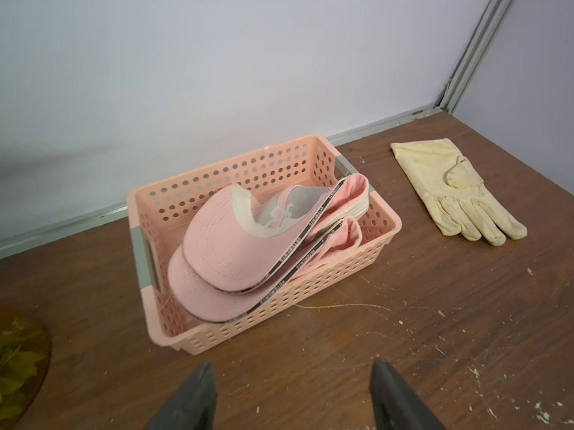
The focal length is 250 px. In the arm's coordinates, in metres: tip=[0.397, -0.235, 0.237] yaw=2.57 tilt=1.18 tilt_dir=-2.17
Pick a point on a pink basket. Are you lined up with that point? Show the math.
Pink basket: pixel (267, 167)
Spot straight below the gripper: (278, 423)
Error right in the picture ≈ -0.025 m
Error up in the picture ≈ 0.305 m
Picture right, in the arm's axes = (cos(yaw), sin(yaw)) = (cos(2.57), sin(2.57)) = (-0.841, 0.541)
Picture up, in the arm's axes = (-sin(yaw), cos(yaw)) = (-0.541, -0.841)
Move = error right · picture right + error up · picture up = -0.025 · (-0.841, 0.541) + 0.305 · (-0.541, -0.841) = (-0.144, -0.270) m
New position = tip + move = (0.397, -0.235) + (-0.144, -0.270) = (0.253, -0.505) m
Distance to move = √((-0.144)² + (-0.270)²) = 0.306 m
Lined up (within 0.02 m)? 0.306 ≥ 0.02, so no
